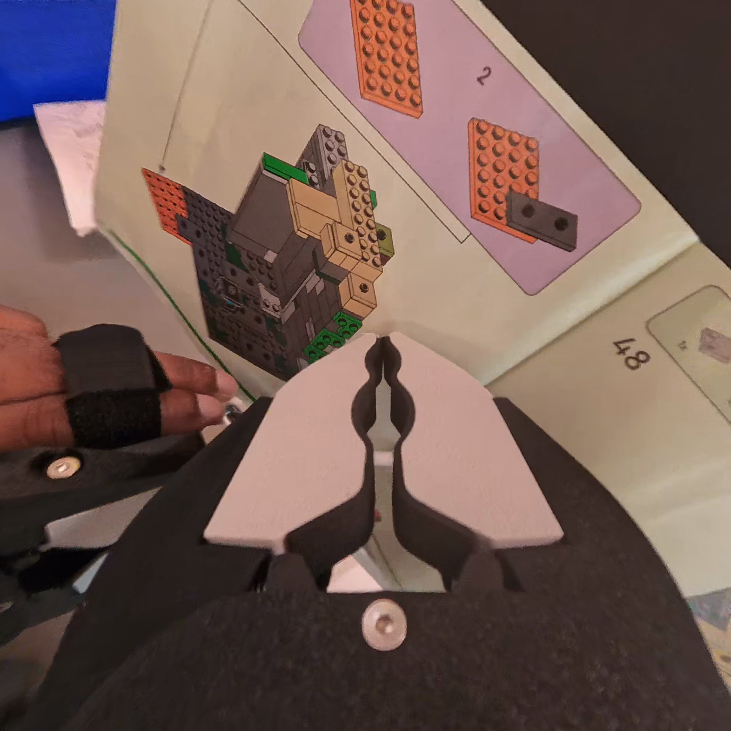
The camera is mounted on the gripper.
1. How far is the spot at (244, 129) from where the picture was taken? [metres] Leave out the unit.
0.135
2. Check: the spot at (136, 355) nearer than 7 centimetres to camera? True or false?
False.
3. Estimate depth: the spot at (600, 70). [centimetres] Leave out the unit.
8.7
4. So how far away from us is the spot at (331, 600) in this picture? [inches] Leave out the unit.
2.1
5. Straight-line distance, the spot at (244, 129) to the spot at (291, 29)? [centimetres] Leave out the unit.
3.4
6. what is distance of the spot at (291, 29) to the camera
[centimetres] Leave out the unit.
11.4
